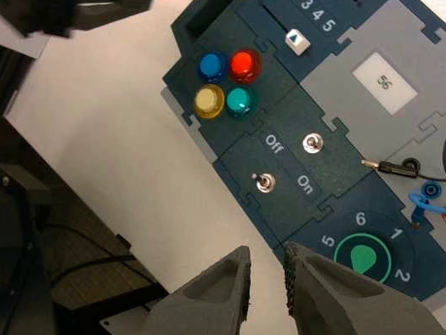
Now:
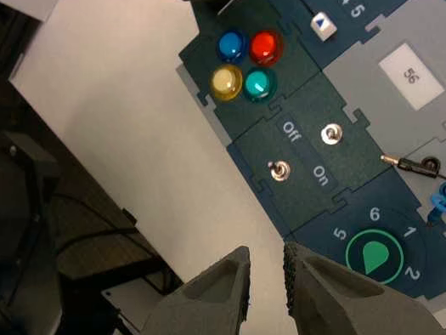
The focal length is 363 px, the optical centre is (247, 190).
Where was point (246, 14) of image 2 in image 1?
[224, 35]
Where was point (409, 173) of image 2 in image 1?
[390, 175]
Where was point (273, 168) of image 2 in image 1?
[258, 181]
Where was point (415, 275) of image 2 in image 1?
[406, 277]
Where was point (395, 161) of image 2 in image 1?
[375, 165]
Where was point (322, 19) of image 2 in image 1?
[295, 35]
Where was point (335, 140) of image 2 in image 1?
[317, 149]
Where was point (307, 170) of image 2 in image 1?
[292, 180]
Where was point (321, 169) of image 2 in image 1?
[305, 178]
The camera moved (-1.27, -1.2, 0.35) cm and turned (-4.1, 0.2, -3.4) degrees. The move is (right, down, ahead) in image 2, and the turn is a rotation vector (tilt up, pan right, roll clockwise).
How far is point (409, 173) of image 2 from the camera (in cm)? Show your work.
Match in image 1: (390, 175)
Lens distortion: small
With the camera's turn undone = (390, 175) rotated by (4.1, -0.2, 3.4) degrees = (391, 157)
Disparity in x = 391 - 409 = -18 px
Pixels from centre = 391 - 247 = 144 px
Depth = (focal length · move right - pixels from centre · move ahead) / disparity = (363 · (-1.27) - 144 · 0.35) / (-18) = (-461.01 - 50.4) / (-18) = -511.41 / (-18) = 28.4 cm
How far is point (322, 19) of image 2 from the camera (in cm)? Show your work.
Match in image 1: (295, 35)
Lens distortion: small
With the camera's turn undone = (295, 35) rotated by (4.1, -0.2, 3.4) degrees = (306, 7)
Disparity in x = 306 - 322 = -16 px
Pixels from centre = 306 - 247 = 59 px
Depth = (focal length · move right - pixels from centre · move ahead) / disparity = (363 · (-1.27) - 59 · 0.35) / (-16) = (-461.01 - 20.65) / (-16) = -481.66 / (-16) = 30.1 cm
